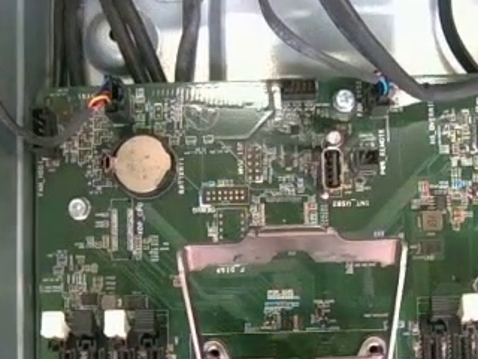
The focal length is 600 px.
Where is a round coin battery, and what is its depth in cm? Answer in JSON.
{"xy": [142, 166], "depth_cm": 20.3}
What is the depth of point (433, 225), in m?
0.204
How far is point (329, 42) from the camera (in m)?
0.225
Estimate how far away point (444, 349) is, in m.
0.201
